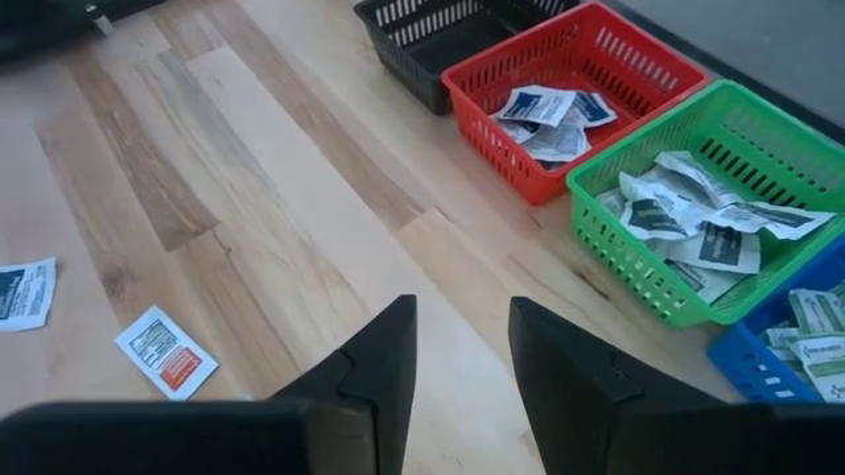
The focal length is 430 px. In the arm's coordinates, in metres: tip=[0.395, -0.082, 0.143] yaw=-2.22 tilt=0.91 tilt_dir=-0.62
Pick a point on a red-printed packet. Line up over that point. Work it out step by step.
Red-printed packet: at (165, 351)
Where the gripper would land: (451, 413)
Error right in the image: about -0.172 m
Error up in the image: about 0.035 m
Image right, in the arm's axes = (cos(yaw), sin(yaw)) = (cos(-2.22), sin(-2.22)) = (-0.605, -0.797)
Image up, in the arm's axes = (-sin(yaw), cos(yaw)) = (0.797, -0.605)
Move = error right * image right + error up * image up = -0.172 * (-0.605, -0.797) + 0.035 * (0.797, -0.605) = (0.132, 0.116) m
Target = tip + move = (0.395, -0.082) + (0.132, 0.116) = (0.527, 0.034) m
Distance to move = sqrt(0.132^2 + 0.116^2) = 0.176 m
Lined up before the move (within 0.02 m)? 0.176 >= 0.02, so no
